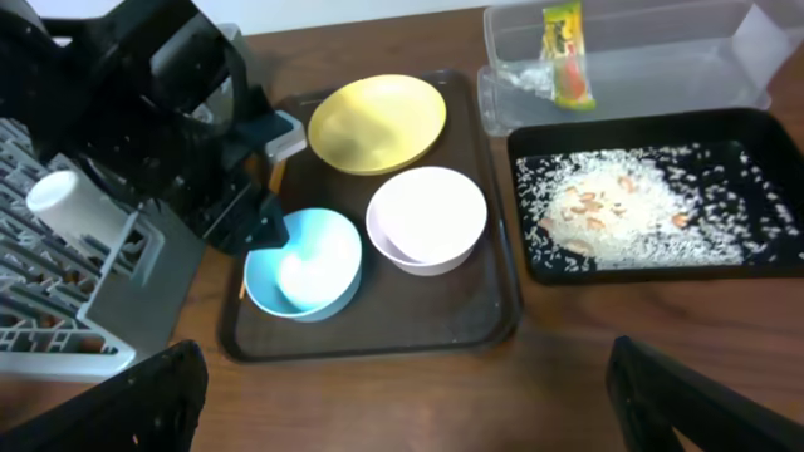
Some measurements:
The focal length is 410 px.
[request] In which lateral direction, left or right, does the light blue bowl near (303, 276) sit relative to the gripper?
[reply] That's left.
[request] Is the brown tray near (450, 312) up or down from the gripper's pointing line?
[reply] Shift down.
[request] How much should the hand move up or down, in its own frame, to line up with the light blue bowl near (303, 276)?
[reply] You'd move 6.5 in down.
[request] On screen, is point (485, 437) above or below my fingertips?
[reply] In the image, point (485, 437) is below the fingertips.
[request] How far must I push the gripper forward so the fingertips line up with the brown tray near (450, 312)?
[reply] Estimated 9.9 in.
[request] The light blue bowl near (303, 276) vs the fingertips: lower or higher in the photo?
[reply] The light blue bowl near (303, 276) is higher in the photo.
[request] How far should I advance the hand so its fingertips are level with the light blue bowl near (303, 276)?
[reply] 12.1 in ahead.
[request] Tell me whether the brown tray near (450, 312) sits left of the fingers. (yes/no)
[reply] No
